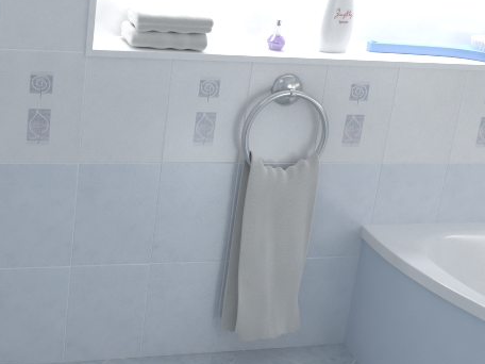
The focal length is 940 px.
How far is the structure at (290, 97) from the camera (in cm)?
290.9
